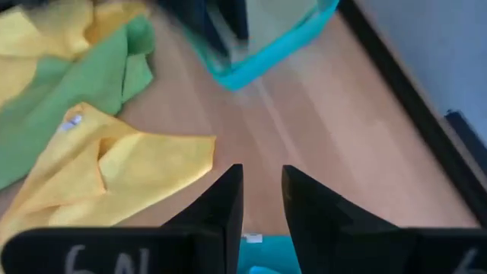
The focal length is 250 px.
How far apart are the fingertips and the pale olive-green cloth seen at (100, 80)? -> About 358 millimetres.
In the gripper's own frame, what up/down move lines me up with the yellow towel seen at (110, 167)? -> 106 millimetres down.
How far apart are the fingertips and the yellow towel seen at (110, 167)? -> About 307 millimetres.
